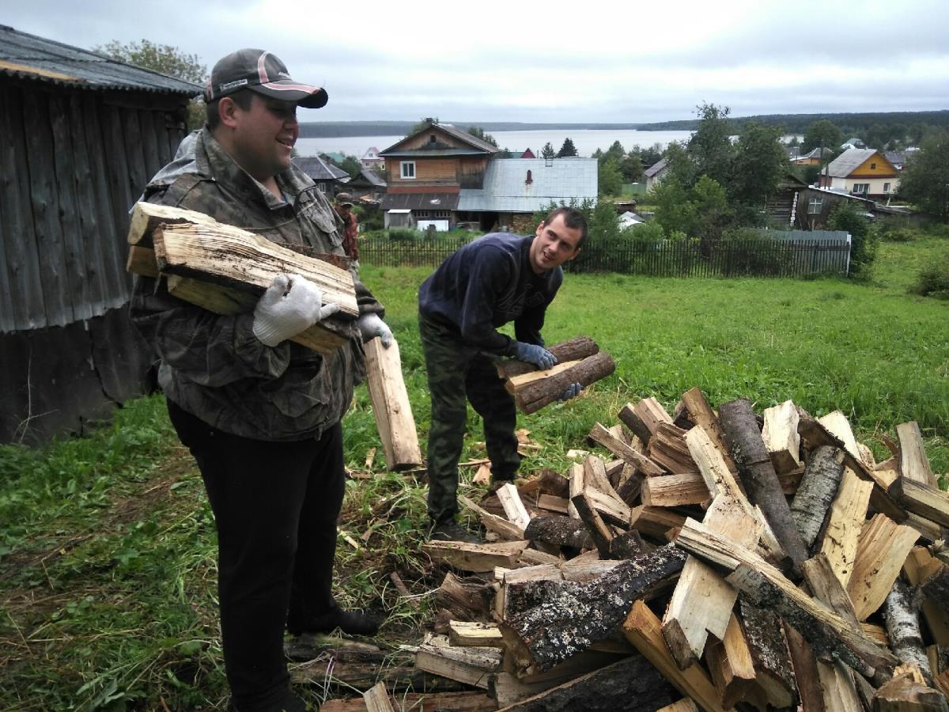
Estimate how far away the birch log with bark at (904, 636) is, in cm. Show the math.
Endpoints: (902, 578), (926, 682)
True size ≈ 36.6 cm
Size in the image = sqrt((926 - 902)^2 + (682 - 578)^2) = 107 px
Focal length ≈ 670 px
Depth = focal length * true size / size in the image = 670 * 36.6 / 107 = 229.2 cm
